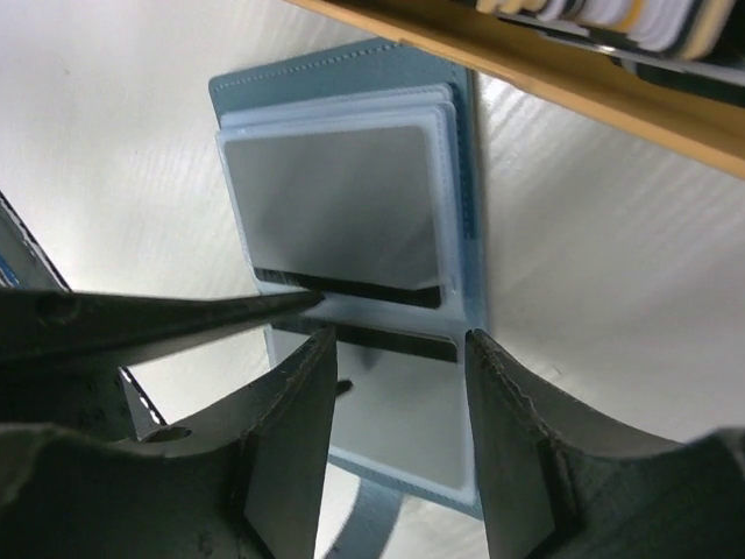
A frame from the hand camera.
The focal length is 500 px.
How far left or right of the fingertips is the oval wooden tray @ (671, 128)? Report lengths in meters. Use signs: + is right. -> 0.043
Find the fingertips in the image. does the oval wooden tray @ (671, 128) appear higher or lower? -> higher
